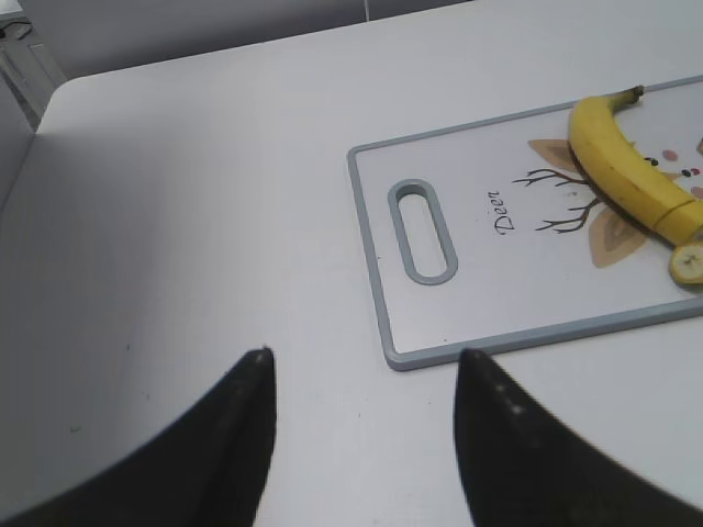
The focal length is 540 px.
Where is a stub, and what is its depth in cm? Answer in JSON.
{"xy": [688, 265], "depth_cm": 35.8}
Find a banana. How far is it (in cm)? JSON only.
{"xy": [625, 165], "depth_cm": 39.1}
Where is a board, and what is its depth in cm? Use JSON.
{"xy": [484, 296], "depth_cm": 37.7}
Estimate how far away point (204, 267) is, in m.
0.426
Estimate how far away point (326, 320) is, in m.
0.384
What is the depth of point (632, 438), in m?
0.313
